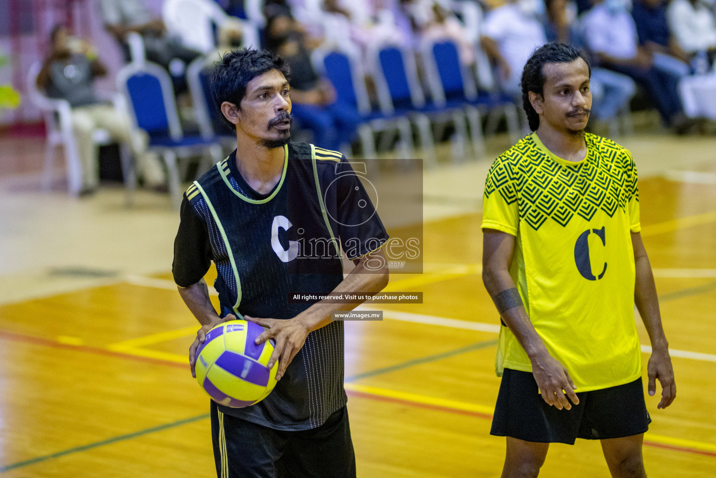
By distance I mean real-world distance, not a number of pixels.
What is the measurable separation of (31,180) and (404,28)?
5474mm

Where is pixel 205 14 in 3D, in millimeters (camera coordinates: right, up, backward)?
(-1870, 2748, -11888)

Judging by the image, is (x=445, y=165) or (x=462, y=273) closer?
(x=462, y=273)

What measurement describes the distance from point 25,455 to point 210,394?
6.11ft

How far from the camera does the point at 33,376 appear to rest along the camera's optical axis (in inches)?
207

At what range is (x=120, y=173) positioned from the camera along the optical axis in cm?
1141

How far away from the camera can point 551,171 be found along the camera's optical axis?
278 cm

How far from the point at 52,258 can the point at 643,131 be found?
9281 mm

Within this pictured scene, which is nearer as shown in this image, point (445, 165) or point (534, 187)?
point (534, 187)

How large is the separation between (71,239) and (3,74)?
8188 millimetres

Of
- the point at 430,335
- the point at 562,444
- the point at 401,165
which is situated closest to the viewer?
the point at 562,444

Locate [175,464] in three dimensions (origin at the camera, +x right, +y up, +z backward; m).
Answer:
(-0.75, -0.93, -4.00)

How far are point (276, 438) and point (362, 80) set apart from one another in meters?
9.30

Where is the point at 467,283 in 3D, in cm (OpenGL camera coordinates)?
(77, -32, -682)

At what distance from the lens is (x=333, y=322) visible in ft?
9.19

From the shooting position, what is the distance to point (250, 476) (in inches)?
105

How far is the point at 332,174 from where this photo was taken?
271 cm

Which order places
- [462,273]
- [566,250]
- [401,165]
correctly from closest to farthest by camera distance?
[566,250] < [462,273] < [401,165]

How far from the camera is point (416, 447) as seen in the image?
13.4ft

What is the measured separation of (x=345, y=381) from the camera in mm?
4960

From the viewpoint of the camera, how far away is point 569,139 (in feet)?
9.20

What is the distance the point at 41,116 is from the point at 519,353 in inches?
599

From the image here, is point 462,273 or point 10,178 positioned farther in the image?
point 10,178
